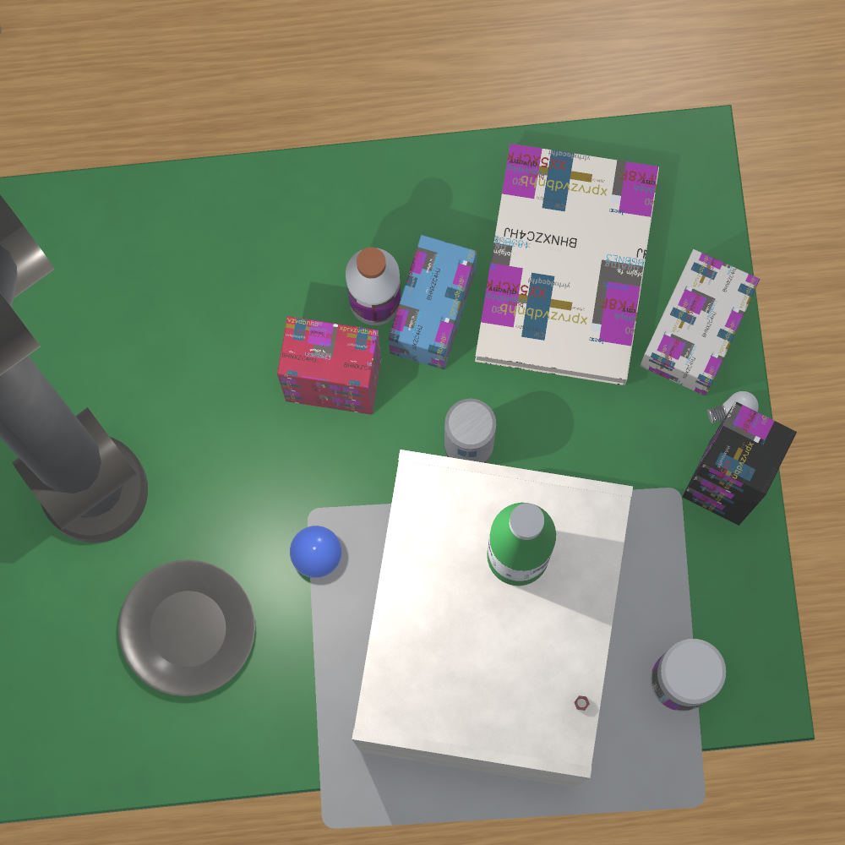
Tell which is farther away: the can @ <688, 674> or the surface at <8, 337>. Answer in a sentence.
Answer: The can @ <688, 674> is the farther one.
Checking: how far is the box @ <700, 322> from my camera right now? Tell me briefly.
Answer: 2.50 m from the camera.
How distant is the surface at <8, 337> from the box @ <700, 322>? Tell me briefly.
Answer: Around 0.88 m.
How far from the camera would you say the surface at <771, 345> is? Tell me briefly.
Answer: About 3.35 m.
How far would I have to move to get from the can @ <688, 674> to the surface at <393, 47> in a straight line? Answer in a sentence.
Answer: They're about 1.37 m apart.
